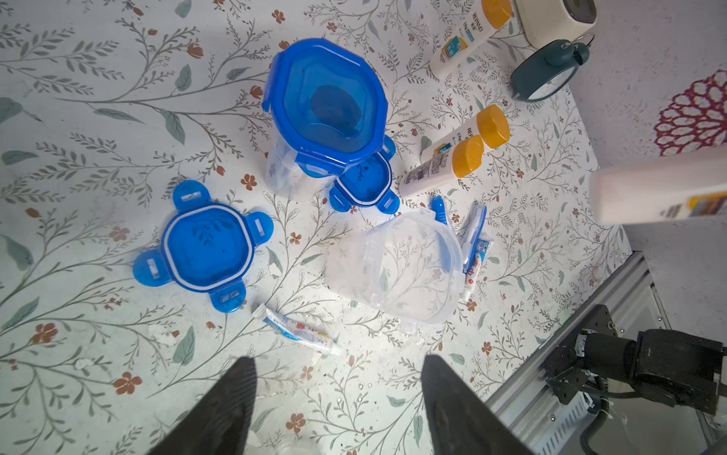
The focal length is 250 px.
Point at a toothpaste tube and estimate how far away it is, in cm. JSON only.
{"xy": [289, 327], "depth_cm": 26.1}
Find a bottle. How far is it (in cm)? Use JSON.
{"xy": [468, 36], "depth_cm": 35.0}
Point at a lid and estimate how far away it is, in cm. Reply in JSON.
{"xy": [326, 103], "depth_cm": 18.0}
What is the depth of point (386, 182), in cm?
33.8
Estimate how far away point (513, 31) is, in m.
0.507
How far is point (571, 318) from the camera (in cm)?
44.7
